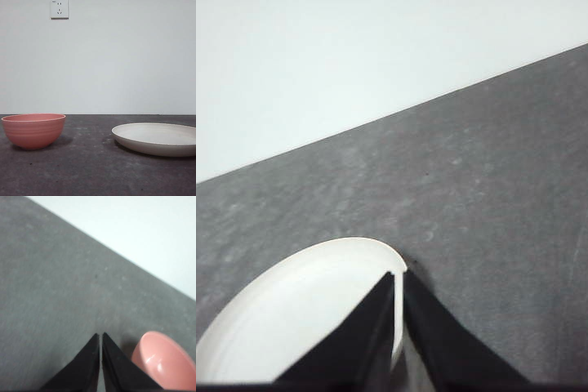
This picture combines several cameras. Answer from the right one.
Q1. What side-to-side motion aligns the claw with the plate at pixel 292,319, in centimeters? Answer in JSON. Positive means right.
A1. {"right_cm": -9.4}

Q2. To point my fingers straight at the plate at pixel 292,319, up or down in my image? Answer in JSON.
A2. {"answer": "down"}

